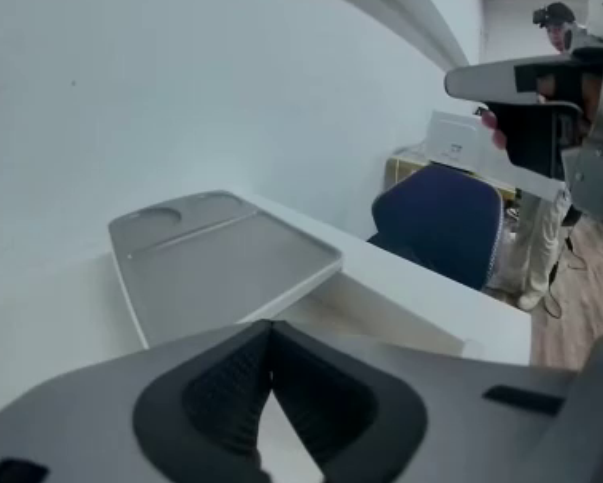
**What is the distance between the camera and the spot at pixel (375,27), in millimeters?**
706 mm

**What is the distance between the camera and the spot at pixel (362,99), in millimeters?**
807 mm

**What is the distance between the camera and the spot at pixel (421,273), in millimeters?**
335 mm

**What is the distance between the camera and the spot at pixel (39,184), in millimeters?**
233 mm

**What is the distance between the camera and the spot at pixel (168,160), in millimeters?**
390 mm

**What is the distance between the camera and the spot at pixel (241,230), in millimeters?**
272 mm

